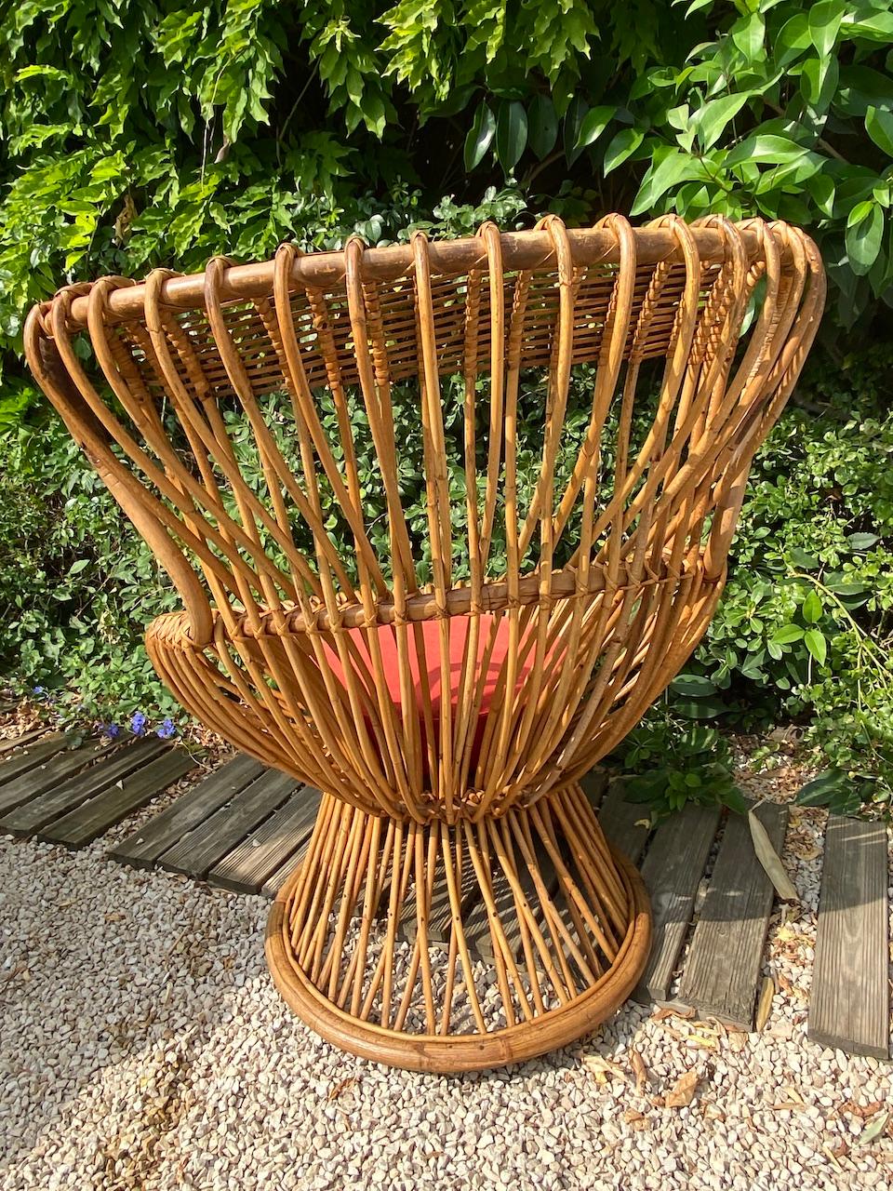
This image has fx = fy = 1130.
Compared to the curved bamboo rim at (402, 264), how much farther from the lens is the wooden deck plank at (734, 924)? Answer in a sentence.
Subtracting the depth of the curved bamboo rim at (402, 264) from that of the wooden deck plank at (734, 924) gives 0.65 m.
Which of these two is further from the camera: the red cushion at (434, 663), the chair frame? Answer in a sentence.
Of the red cushion at (434, 663) and the chair frame, the more distant from the viewpoint is the red cushion.
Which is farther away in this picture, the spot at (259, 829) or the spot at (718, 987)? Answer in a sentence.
Measured from the camera, the farther of the spot at (259, 829) and the spot at (718, 987) is the spot at (259, 829).
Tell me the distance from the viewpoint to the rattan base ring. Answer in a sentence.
The z-distance from the camera to the rattan base ring is 1.62 m.
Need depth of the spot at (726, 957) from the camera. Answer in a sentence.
The scene depth at the spot at (726, 957) is 1.64 m.
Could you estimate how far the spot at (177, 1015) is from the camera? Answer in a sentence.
The spot at (177, 1015) lies at roughly 1.63 m from the camera.
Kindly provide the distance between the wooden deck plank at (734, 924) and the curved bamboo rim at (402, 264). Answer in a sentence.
Measured in 3D, the distance from the wooden deck plank at (734, 924) to the curved bamboo rim at (402, 264) is 1.14 m.
